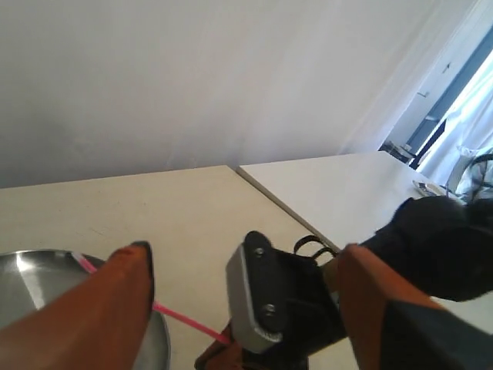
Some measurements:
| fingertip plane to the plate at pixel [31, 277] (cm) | 28.9 |
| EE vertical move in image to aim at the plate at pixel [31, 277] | down |
